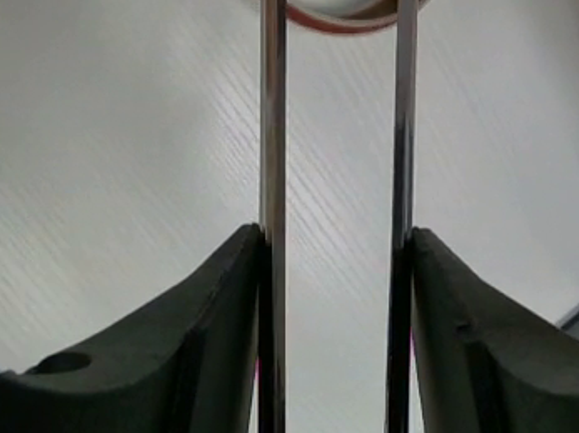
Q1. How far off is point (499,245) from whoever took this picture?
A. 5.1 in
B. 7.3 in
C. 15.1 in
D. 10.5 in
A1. C

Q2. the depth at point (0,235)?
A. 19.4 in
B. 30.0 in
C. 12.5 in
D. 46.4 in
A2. C

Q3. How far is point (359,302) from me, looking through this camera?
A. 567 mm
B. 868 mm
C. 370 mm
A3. C

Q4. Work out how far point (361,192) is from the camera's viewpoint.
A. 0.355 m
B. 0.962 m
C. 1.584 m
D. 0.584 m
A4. A

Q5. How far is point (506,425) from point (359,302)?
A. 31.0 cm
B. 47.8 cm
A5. A

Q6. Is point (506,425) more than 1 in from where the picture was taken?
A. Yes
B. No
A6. A

